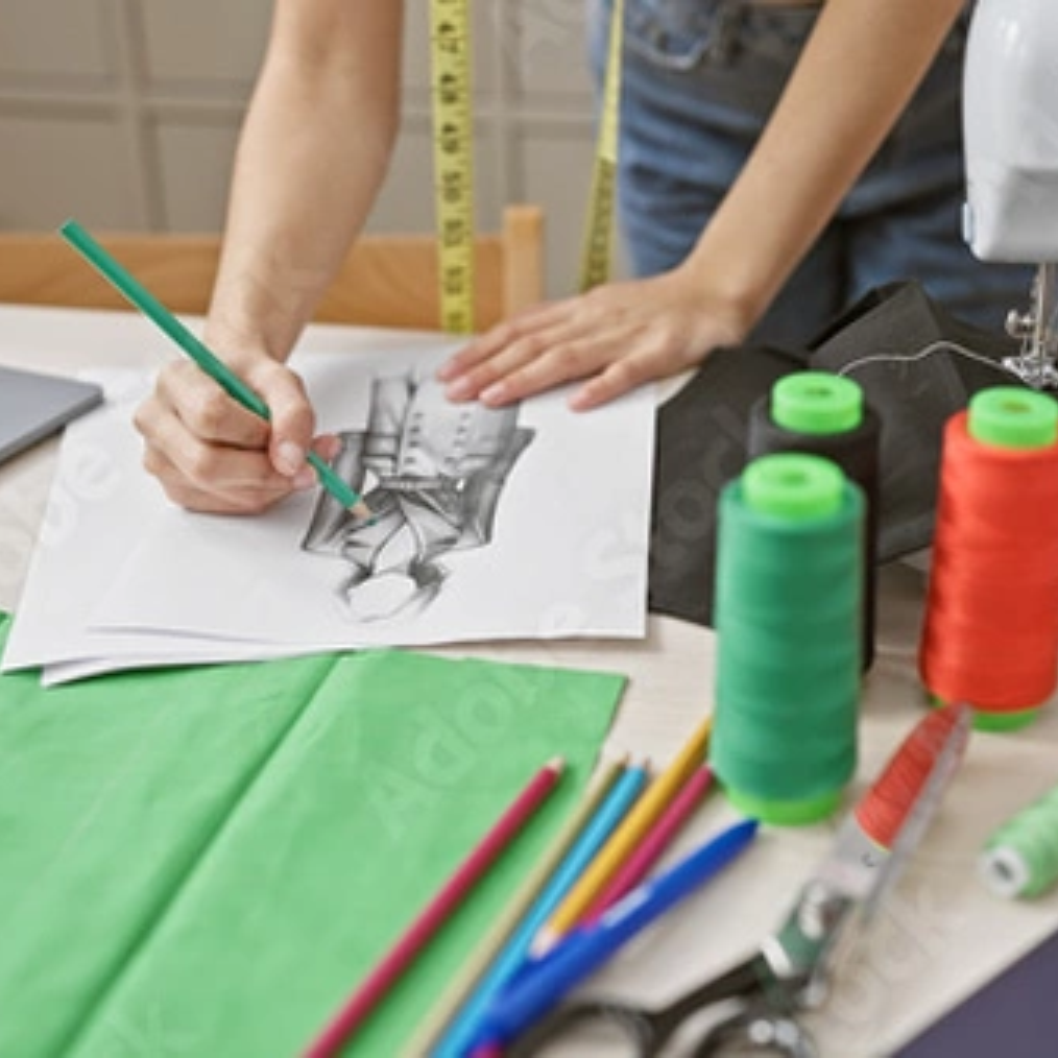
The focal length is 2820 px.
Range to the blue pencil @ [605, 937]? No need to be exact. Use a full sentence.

The blue pencil @ [605, 937] lies at roughly 87 centimeters from the camera.

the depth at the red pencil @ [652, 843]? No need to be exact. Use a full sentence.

From the lens, the red pencil @ [652, 843] is about 92 centimeters away.

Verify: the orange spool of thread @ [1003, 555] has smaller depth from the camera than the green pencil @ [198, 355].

Yep

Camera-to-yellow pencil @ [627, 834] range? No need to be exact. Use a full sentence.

The distance between the camera and the yellow pencil @ [627, 834] comes out to 92 centimeters.

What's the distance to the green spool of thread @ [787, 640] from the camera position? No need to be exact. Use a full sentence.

From the viewpoint of this photo, the green spool of thread @ [787, 640] is 91 centimeters away.

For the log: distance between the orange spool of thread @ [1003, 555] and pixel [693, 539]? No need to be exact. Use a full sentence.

distance from the orange spool of thread @ [1003, 555] to pixel [693, 539] is roughly 18 centimeters

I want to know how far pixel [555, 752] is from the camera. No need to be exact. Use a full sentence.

Seen from the camera, pixel [555, 752] lies at a depth of 99 centimeters.

